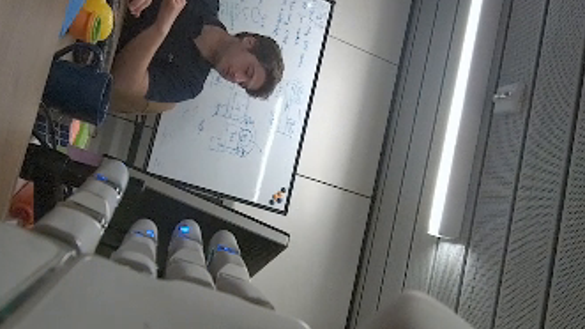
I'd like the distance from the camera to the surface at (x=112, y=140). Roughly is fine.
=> About 1.9 metres from the camera.
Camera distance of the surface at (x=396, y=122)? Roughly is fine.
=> Roughly 2.6 metres.
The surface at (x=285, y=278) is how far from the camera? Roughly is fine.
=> I'd estimate 2.3 metres.
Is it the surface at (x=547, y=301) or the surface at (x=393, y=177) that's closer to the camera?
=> Closer: the surface at (x=547, y=301)
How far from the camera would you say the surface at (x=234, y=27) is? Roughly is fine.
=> Somewhere near 2.1 metres.
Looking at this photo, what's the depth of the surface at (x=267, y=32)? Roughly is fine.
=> Approximately 2.2 metres.
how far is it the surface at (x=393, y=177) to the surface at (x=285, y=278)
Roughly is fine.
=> They're about 0.9 metres apart.
